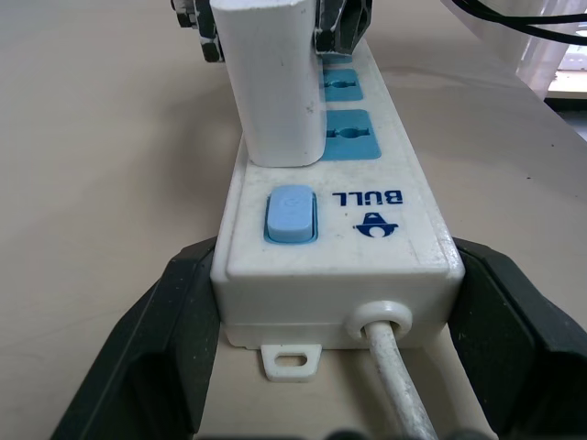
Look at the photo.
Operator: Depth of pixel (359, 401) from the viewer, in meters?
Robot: Somewhere near 0.091 meters.
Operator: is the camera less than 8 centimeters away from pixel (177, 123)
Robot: no
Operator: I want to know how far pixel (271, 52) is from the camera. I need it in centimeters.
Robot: The depth is 8.1 centimeters.
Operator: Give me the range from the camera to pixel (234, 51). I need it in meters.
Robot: The depth is 0.082 meters.
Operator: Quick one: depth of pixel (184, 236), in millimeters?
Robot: I'd estimate 132 millimeters.
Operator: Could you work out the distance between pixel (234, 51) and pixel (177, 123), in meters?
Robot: Around 0.125 meters, point to point.
